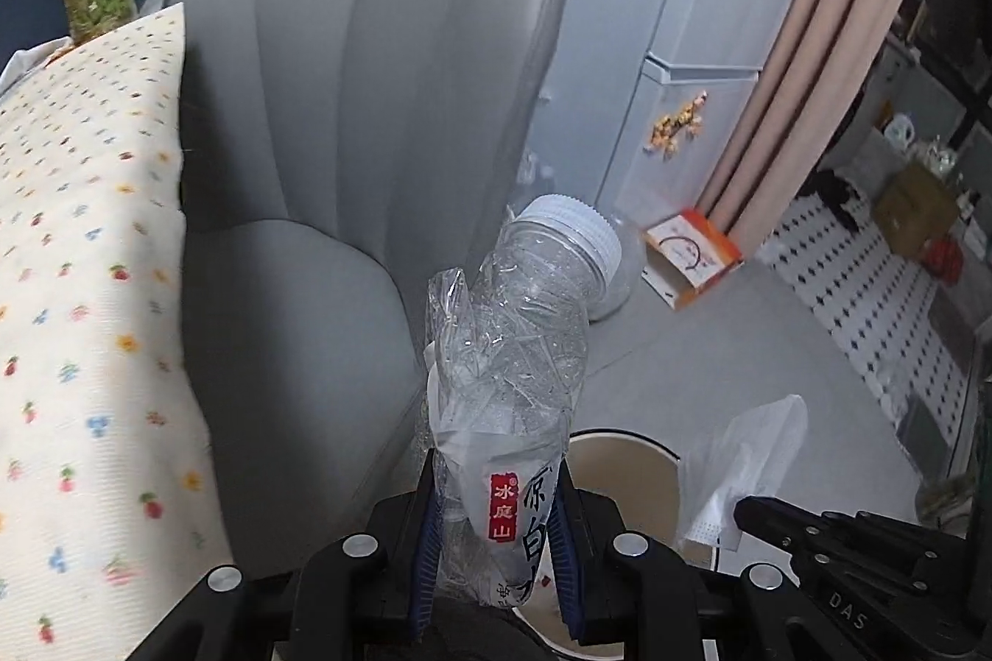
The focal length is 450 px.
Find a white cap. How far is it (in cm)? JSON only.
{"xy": [559, 213], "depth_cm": 11.3}
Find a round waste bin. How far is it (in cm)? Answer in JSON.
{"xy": [629, 468], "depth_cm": 49.0}
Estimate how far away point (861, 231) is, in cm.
158.3
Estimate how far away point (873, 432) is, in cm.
98.8
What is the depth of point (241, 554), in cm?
32.8
